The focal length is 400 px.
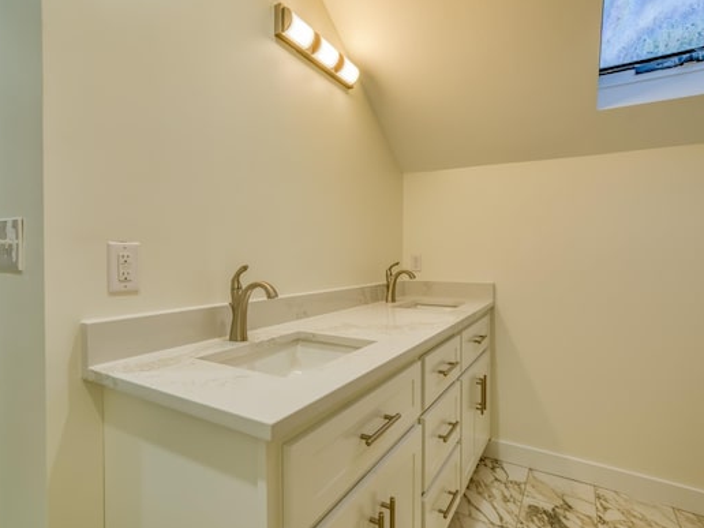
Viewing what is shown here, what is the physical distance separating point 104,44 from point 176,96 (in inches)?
7.5

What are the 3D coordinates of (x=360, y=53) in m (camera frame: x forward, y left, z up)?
(1.81, -0.04, 0.96)

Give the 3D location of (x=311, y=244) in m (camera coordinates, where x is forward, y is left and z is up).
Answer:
(1.57, 0.16, 0.08)

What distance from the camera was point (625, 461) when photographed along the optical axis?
75.5 inches

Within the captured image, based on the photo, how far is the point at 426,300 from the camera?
2.21m

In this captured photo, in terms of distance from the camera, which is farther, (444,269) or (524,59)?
(444,269)

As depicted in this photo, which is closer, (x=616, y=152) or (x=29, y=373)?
(x=29, y=373)

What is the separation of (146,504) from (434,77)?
1.87 meters

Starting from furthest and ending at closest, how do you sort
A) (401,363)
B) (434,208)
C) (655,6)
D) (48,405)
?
1. (434,208)
2. (655,6)
3. (401,363)
4. (48,405)

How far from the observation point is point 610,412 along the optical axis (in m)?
1.94

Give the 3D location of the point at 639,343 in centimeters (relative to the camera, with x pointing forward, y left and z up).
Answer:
(188, -130, -36)

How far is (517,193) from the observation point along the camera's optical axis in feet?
6.85

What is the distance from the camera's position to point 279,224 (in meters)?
1.38

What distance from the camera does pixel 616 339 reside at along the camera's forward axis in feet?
6.31

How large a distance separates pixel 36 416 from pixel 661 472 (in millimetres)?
2360

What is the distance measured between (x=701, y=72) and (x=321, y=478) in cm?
208

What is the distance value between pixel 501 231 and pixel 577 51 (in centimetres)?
86

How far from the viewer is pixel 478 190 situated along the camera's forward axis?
7.16 feet

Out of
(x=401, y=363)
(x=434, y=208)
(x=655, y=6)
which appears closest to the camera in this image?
(x=401, y=363)

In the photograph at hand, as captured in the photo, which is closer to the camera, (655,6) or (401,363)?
(401,363)

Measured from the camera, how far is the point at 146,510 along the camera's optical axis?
785mm

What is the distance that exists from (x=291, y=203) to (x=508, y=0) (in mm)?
1131

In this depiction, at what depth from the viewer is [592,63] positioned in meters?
1.64
